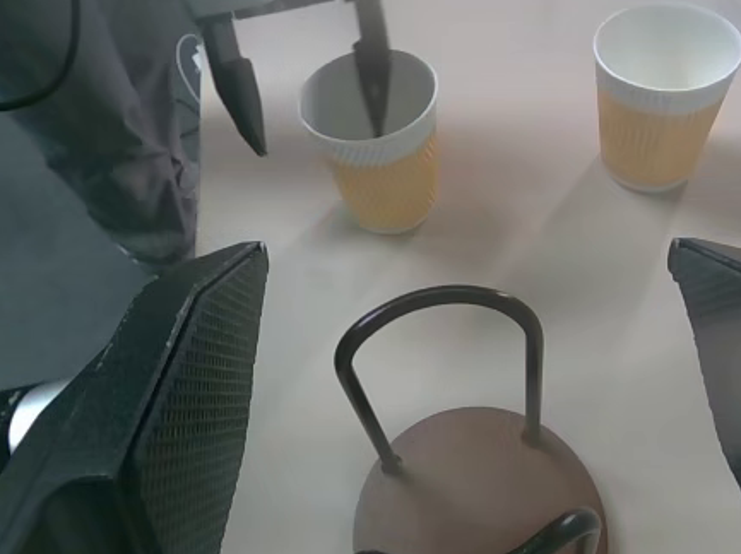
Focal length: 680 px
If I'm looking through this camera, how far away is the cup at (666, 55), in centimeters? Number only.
36.5
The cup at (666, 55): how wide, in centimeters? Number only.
6.0
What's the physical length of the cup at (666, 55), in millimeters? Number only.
101
